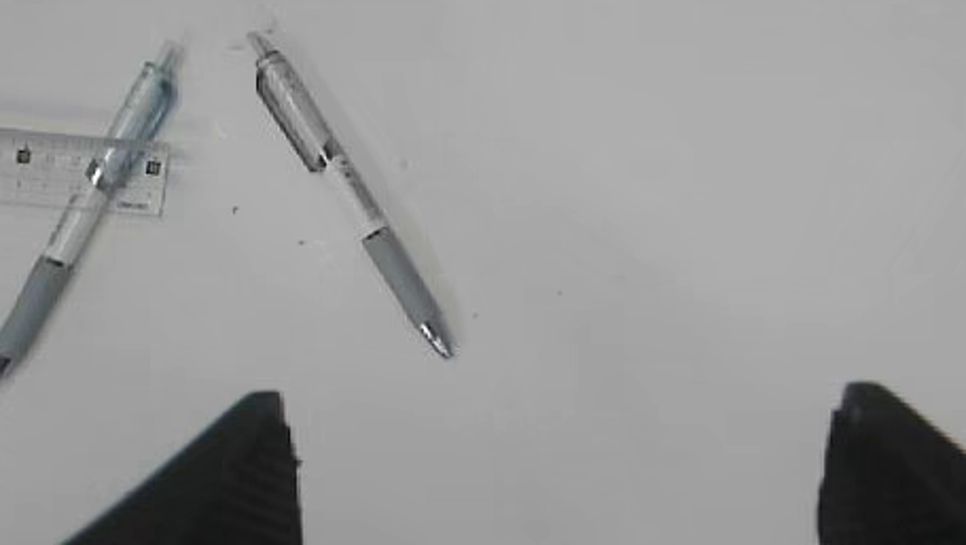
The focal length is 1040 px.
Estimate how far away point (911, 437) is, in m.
0.104
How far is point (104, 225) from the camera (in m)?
0.411
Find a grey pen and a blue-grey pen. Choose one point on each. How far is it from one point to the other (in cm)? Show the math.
Grey pen: at (280, 90), depth ≈ 40.7 cm
Blue-grey pen: at (149, 100), depth ≈ 40.9 cm
Offset across the image ≈ 5.2 cm
Depth offset = 40.9 − 40.7 = 0.2 cm
Distance = √(offset across the image² + depth offset²) = √(5.2² + 0.2²) = 5.2 cm
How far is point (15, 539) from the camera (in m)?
0.396
